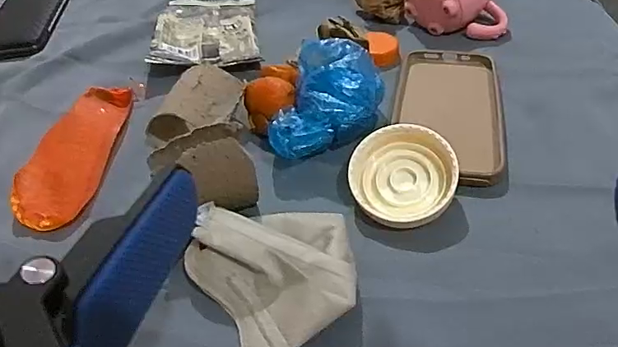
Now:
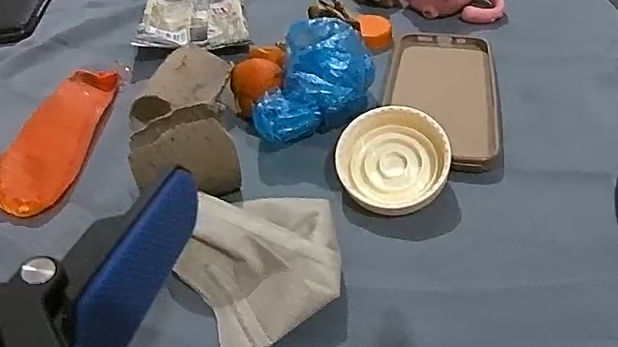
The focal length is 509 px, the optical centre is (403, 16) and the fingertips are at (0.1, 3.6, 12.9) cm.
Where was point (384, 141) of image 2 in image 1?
[394, 157]
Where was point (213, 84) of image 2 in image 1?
[228, 102]
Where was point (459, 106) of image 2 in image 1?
[465, 122]
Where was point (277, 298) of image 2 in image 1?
[297, 309]
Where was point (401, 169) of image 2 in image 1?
[410, 184]
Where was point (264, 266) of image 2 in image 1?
[284, 278]
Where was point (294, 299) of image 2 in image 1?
[313, 309]
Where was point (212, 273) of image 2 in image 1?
[234, 285]
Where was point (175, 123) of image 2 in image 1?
[195, 142]
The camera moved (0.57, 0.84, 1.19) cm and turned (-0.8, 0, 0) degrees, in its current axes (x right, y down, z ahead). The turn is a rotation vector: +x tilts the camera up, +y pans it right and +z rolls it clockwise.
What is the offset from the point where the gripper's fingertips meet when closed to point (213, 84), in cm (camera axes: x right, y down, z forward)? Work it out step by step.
Match in image 1: (228, 102)
Lens distortion: too large to triangulate
Depth by eye: about 30.3 cm
Right of the camera: about -11.9 cm
Down from the camera: about 4.3 cm
From the fingertips = (right, down, depth) - fingertips = (-11.9, 4.3, 30.3) - (0.1, 3.6, 12.9) = (-12.0, 0.7, 17.4) cm
Would the fingertips close on that exact spot? no
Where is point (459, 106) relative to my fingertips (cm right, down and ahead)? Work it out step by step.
Match in image 1: (465, 122)
Lens distortion: small
With the camera's turn undone = (465, 122) rotated by (0.8, 0, 0) degrees = (465, 115)
Shift in y = 115 - 106 = 9 px, too small to triangulate
Depth by eye: about 34.3 cm
Right of the camera: about 3.9 cm
Down from the camera: about 6.2 cm
From the fingertips = (right, down, depth) - fingertips = (3.9, 6.2, 34.3) - (0.1, 3.6, 12.9) = (3.8, 2.6, 21.4) cm
Would the fingertips close on that exact spot? no
